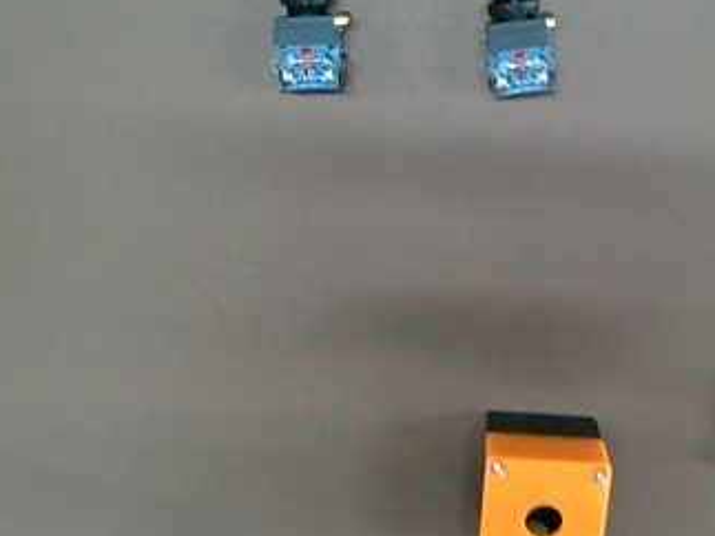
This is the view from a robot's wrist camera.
Along the viewing direction, how far away is the spot at pixel [308, 114]? In m, please. Number only. -> 0.501
Estimate the camera's range to the spot at pixel [1, 297]. In m, please. Number only. -> 0.560
What's the straight distance from the spot at pixel [218, 446] over to the spot at pixel [682, 289]? In m, please. Number only. -> 0.311
What's the camera depth reading for the spot at pixel [218, 446]? In m, please. Number only. -> 0.570
What is the Euclidean distance between the spot at pixel [255, 373] and the spot at pixel [353, 291]? In m, please. Number only. -> 0.083
Camera distance of the spot at pixel [255, 373]? In m, please. Number only. -> 0.553
Tell me the distance from the viewpoint to the spot at pixel [353, 291]. In m, please. Number only. -> 0.528
